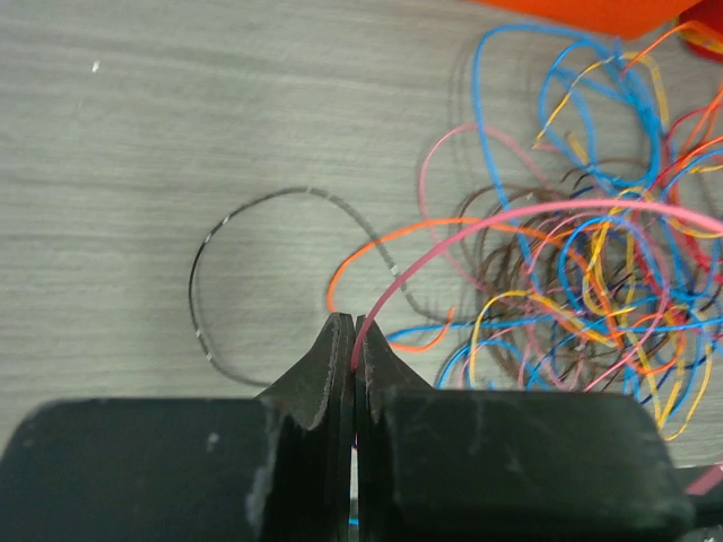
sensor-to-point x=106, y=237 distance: 208 mm.
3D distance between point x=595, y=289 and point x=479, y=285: 66 mm.
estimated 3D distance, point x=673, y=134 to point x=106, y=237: 342 mm.
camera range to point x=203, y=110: 218 mm.
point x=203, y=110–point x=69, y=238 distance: 88 mm.
